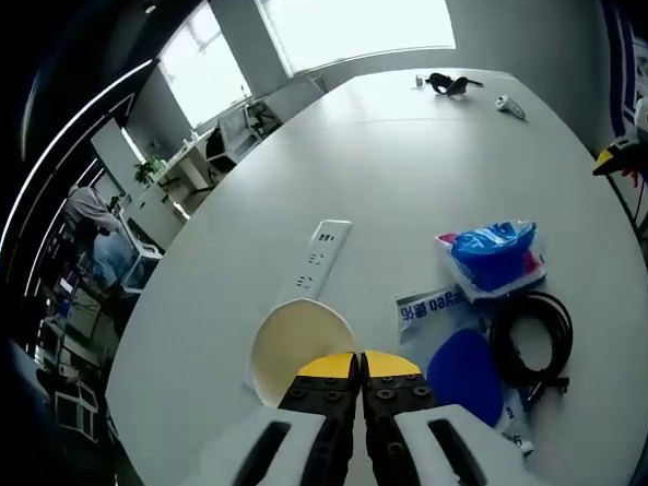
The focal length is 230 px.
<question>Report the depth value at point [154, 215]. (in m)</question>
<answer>Maybe 2.160 m.</answer>
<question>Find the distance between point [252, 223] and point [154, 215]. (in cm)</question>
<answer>Around 249.6 cm.</answer>
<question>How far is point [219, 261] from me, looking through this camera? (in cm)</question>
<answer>I'd estimate 46.1 cm.</answer>
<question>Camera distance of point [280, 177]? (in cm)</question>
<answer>Around 59.5 cm.</answer>
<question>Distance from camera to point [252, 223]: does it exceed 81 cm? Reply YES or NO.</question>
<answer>NO</answer>
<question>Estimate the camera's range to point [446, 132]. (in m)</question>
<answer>0.472 m.</answer>
